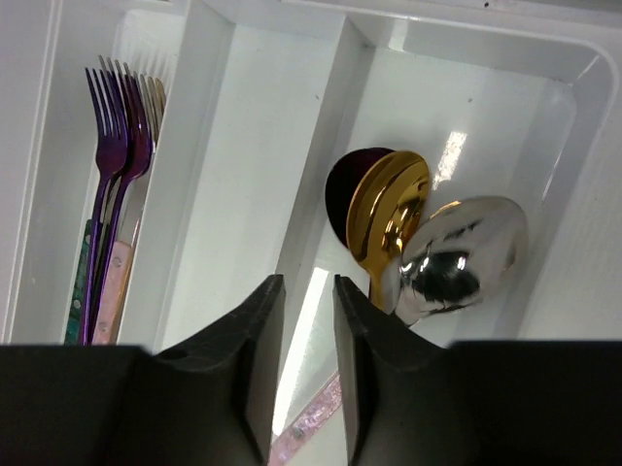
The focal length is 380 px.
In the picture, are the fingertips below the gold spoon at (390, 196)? Yes.
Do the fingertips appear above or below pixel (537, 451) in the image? Above.
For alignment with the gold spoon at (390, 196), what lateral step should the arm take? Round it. Right by 3 centimeters.
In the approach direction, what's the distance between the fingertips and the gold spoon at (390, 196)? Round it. ~4 centimeters.
